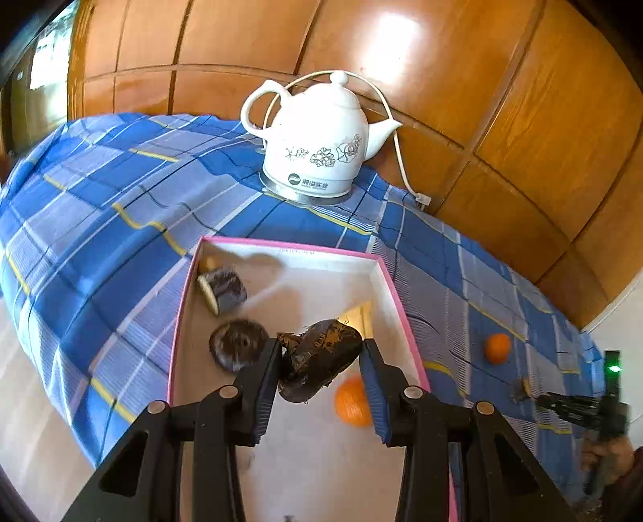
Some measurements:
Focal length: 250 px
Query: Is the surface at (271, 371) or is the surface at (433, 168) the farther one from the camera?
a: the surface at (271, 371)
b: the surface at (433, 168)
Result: b
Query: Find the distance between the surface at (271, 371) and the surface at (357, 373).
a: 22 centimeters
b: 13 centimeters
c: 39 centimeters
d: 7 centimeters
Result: b
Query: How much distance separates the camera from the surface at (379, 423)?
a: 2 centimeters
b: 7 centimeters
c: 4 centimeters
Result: b
